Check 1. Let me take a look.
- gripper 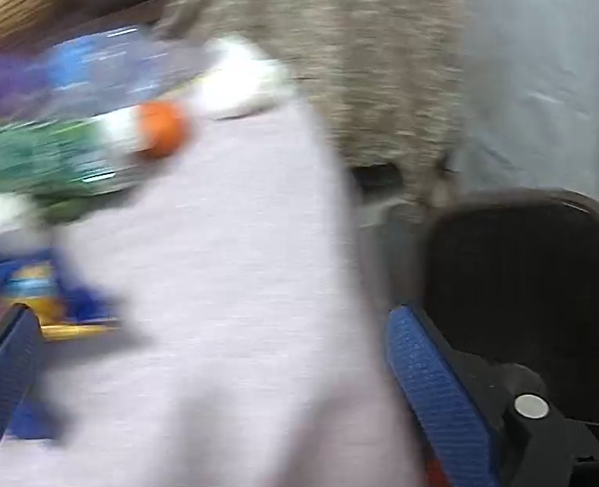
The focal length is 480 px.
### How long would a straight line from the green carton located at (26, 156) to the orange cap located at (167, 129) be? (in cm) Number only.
9.7

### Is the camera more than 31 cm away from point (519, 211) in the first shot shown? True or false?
true

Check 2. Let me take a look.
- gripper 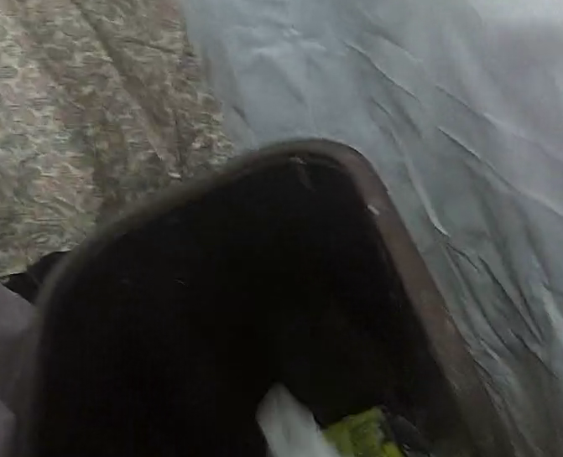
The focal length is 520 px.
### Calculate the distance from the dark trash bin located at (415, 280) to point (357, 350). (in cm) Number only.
21.1

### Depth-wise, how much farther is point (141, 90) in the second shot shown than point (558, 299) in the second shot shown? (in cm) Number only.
56.3

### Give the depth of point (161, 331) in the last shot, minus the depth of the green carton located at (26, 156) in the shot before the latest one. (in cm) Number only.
9.4

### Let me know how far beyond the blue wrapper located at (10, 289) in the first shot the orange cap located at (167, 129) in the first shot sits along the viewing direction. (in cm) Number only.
13.1

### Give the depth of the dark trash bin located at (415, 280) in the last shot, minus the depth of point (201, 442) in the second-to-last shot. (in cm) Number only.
2.8

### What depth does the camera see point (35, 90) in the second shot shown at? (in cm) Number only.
68.8

